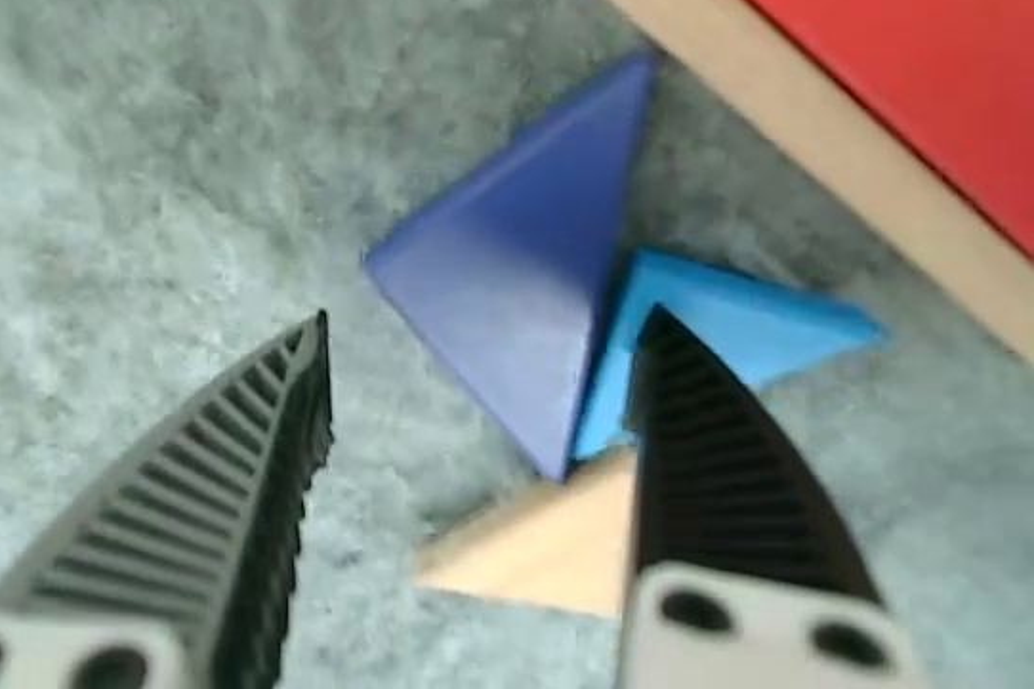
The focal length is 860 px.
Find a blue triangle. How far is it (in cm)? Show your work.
Location: (496, 270)
Opposite edges: (401, 225), (609, 267)
Size in pixels = √((609 - 401)² + (267 - 225)²) = 212 px
Physical size ≈ 2.9 cm
Depth = focal length × physical size / size in pixels = 860 × 2.9 / 212 = 11.8 cm
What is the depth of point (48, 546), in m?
0.083
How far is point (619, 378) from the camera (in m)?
0.127
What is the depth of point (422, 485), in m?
0.146
